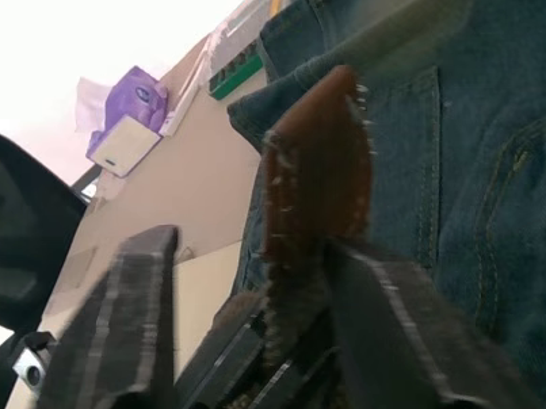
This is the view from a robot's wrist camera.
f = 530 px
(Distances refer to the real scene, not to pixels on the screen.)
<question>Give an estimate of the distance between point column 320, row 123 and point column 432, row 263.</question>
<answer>170 mm</answer>
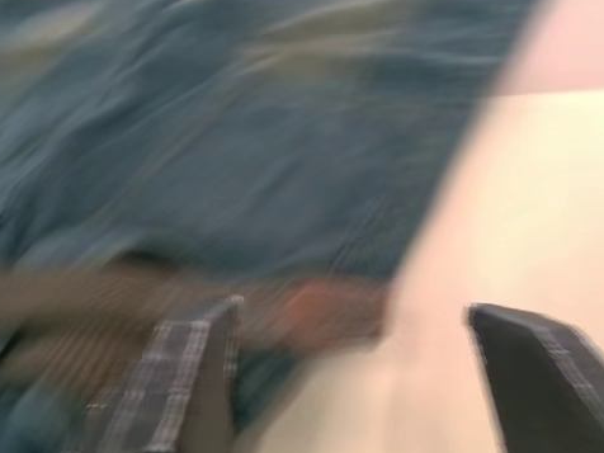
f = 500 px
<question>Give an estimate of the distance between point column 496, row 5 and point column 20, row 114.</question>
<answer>331 mm</answer>
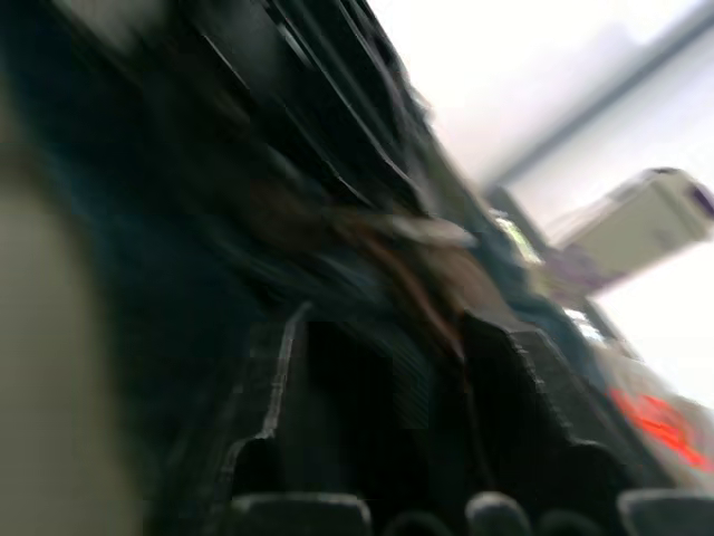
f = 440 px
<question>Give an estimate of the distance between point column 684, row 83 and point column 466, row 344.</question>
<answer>1008 mm</answer>
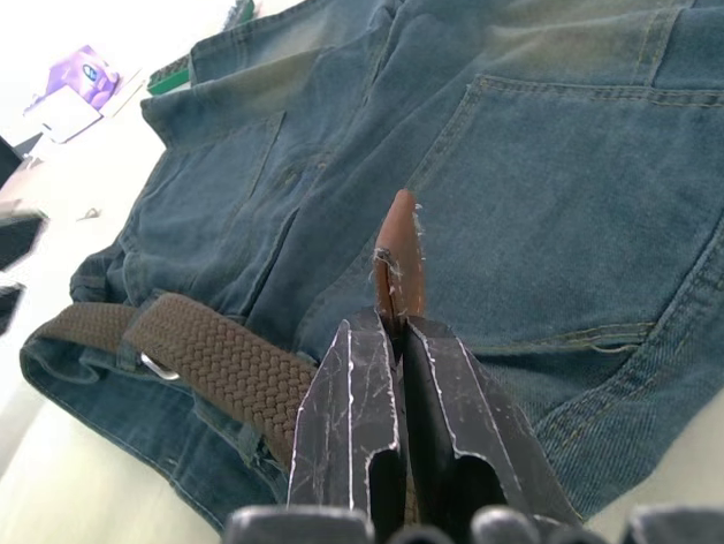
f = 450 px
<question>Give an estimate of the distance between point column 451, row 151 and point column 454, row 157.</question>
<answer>5 mm</answer>
